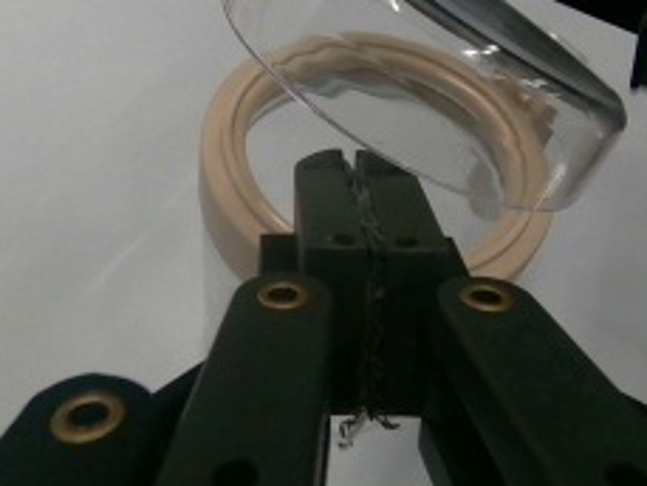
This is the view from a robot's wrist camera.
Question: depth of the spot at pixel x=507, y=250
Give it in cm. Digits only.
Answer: 11.7

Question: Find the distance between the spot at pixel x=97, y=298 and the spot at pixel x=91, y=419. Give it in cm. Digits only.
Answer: 15.4

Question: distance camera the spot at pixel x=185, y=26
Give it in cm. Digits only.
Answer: 28.9

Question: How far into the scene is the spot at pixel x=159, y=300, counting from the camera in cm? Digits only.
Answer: 20.8

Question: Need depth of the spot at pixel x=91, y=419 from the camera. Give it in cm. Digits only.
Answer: 6.1

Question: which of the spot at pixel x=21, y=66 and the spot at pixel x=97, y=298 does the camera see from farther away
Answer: spot at pixel x=21, y=66

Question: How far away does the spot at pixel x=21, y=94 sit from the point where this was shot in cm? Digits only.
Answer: 25.0

